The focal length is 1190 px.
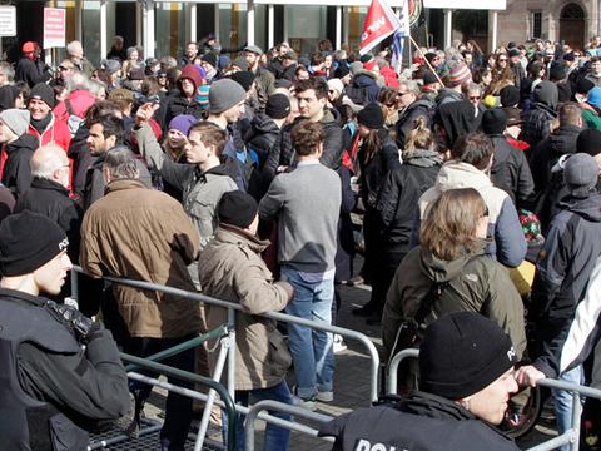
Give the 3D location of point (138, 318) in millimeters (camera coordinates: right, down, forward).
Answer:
(-954, 546, 6984)

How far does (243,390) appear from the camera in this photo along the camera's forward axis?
659 cm

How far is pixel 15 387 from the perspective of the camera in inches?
167

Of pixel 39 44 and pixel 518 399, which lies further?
pixel 39 44

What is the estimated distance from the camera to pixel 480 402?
338cm

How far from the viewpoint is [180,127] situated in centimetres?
1040

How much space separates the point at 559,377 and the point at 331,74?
39.8 ft

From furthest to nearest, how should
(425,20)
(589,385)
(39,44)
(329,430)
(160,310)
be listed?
(425,20) > (39,44) > (160,310) > (589,385) > (329,430)

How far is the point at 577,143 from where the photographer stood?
886cm

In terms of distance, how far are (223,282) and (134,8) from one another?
2962cm

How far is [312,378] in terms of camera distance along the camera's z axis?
25.9ft

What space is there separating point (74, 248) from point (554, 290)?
11.1 feet

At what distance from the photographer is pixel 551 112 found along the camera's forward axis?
40.5 ft

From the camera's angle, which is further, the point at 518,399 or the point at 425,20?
the point at 425,20

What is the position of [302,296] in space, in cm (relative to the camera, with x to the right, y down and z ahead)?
(1, 47, 792)

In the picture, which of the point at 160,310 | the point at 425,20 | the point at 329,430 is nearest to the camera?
the point at 329,430

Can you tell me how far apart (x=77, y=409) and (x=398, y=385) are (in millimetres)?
2363

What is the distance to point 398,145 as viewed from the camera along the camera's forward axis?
10548mm

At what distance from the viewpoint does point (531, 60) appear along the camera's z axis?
21.7 m

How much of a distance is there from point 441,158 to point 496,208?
178 cm

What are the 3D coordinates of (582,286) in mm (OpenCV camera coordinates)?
(1529, 327, 6489)

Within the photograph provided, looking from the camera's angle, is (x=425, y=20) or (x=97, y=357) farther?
(x=425, y=20)

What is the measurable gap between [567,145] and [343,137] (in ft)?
6.36
